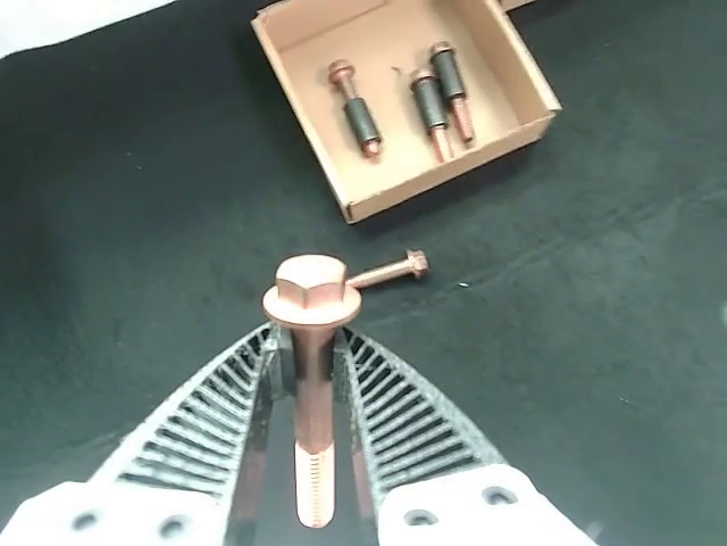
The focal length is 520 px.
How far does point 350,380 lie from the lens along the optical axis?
10.9cm

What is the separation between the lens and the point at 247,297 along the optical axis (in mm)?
351

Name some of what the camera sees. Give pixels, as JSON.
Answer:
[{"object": "held bolt", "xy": [312, 398]}]

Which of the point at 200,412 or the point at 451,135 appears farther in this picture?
the point at 451,135

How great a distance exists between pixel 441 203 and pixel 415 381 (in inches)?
10.66

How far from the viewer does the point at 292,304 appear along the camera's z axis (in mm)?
122

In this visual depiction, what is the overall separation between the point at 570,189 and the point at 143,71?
1.065 feet

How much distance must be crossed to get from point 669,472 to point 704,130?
9.51 inches

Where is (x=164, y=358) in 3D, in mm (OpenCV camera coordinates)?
(-125, 62, 342)

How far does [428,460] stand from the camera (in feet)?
0.287

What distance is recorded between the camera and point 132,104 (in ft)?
1.254

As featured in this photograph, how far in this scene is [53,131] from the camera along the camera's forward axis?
1.239ft

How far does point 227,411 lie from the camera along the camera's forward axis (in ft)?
0.317

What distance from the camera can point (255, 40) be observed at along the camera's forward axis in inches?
15.61

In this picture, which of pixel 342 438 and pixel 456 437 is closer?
pixel 456 437

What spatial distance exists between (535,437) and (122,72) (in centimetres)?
38.9

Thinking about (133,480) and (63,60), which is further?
(63,60)

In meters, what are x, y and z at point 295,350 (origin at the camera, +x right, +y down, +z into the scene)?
(-0.014, 0.021, 0.125)
